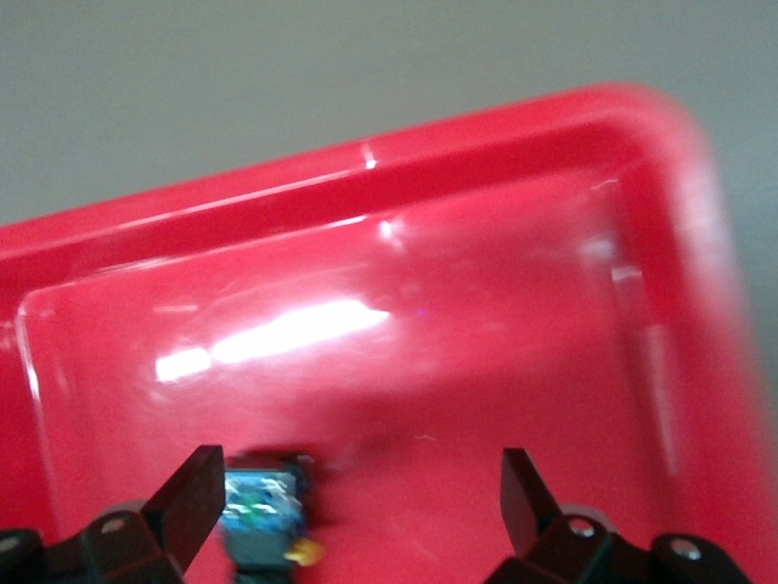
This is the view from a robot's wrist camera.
direction to move the glossy red tray at 485,305 to reach the black-and-blue button at 260,511, left or right: left
The black-and-blue button at 260,511 is the target; the vertical direction the glossy red tray at 485,305 needs to travel in the image is down.
